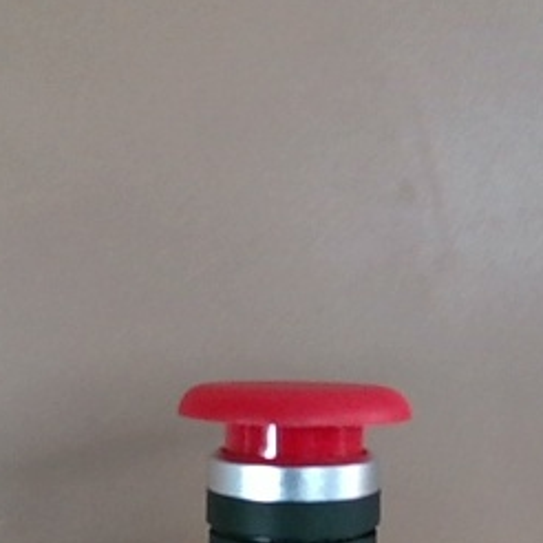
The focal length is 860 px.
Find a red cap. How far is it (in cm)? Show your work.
Location: (294, 424)
Opposite edges: (294, 382), (294, 464)
Apparent size = 464 − 382 = 82 px
True size ≈ 1.4 cm
Distance from the camera = focal length × true size / apparent size = 860 × 1.4 / 82 = 14.7 cm
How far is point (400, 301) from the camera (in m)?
0.346
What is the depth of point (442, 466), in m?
0.354
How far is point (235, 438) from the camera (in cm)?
14.3
